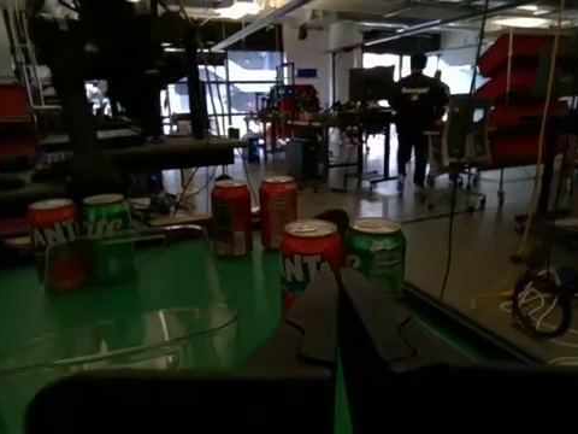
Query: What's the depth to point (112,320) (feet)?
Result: About 1.6 feet
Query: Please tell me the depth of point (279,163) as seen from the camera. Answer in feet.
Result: About 17.0 feet
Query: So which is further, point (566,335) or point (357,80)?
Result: Point (357,80)
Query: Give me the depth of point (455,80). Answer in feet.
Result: About 16.7 feet
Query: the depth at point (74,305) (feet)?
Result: About 1.7 feet
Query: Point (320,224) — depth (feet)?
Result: About 1.4 feet
